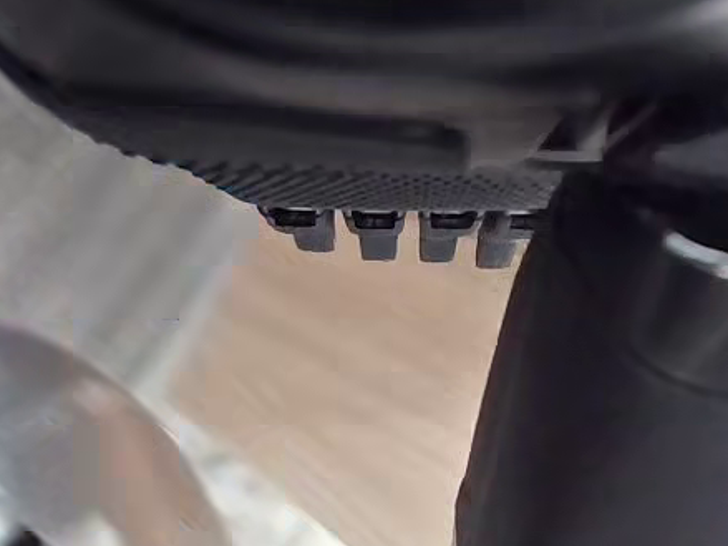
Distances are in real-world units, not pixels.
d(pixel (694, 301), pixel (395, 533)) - 24 inches
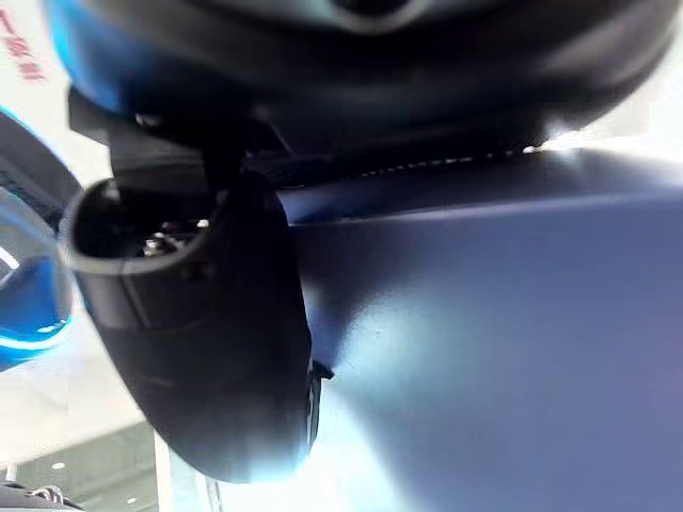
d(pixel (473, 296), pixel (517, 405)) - 1 inch
